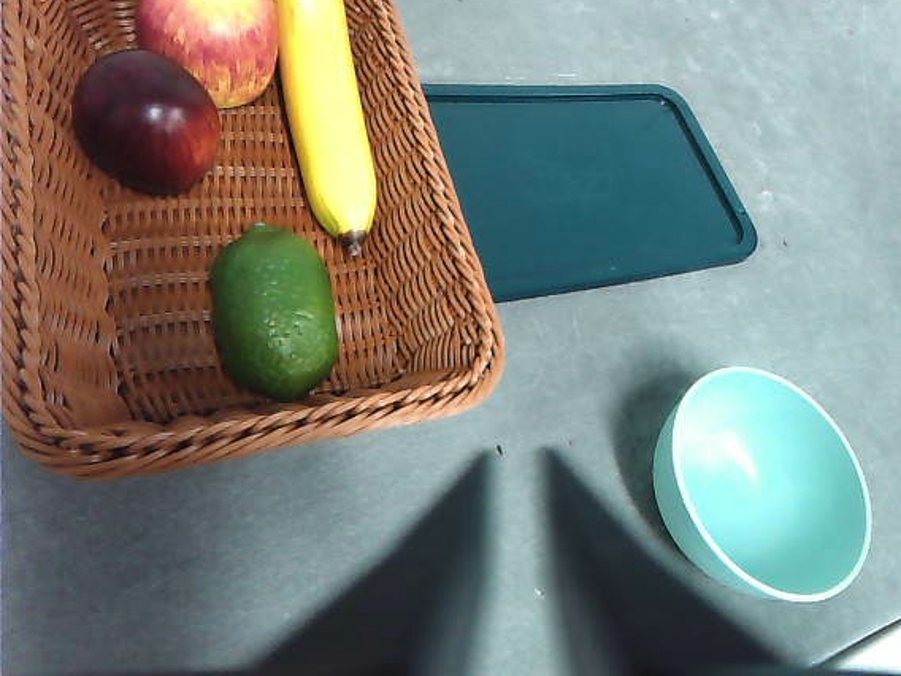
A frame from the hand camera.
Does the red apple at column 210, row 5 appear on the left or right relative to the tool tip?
left

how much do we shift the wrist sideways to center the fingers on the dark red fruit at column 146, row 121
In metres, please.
0.168 metres to the left

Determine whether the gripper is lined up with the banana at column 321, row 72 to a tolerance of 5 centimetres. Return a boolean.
false

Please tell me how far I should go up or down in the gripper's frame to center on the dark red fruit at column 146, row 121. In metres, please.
0.031 metres up

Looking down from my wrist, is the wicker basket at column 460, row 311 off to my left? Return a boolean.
true

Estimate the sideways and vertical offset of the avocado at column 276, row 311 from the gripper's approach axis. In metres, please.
0.105 metres to the left, 0.044 metres down

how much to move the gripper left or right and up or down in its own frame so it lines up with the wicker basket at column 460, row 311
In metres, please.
0.030 metres to the left, 0.059 metres down

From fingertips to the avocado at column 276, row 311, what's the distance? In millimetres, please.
215 millimetres

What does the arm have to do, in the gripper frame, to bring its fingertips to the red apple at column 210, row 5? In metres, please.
0.151 metres to the left, 0.080 metres up, 0.273 metres forward

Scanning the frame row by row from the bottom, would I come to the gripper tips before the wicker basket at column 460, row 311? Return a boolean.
true

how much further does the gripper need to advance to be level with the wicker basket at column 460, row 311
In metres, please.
0.220 metres

